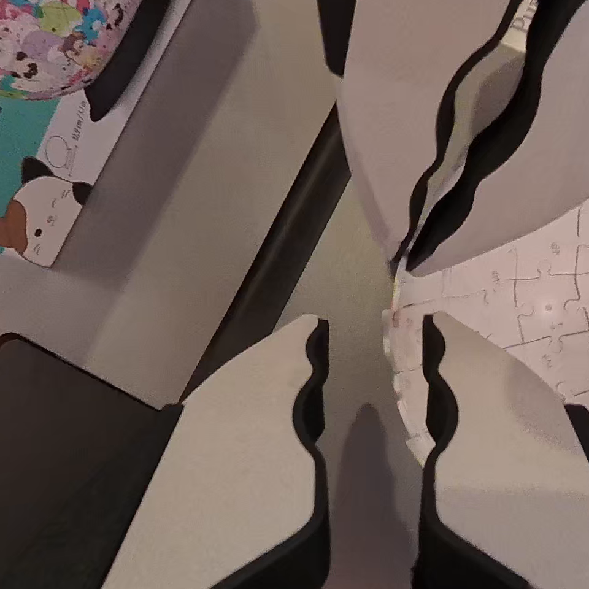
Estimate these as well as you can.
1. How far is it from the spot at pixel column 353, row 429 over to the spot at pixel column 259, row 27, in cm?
Around 19.6cm.
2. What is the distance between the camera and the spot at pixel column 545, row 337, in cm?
Looks like 18.9cm.
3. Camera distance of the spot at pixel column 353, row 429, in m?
Roughly 0.213m.
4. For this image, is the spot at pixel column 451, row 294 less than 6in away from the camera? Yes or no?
no
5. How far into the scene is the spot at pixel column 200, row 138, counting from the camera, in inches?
Around 10.2in.
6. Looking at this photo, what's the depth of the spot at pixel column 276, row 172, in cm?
24.5cm or so.
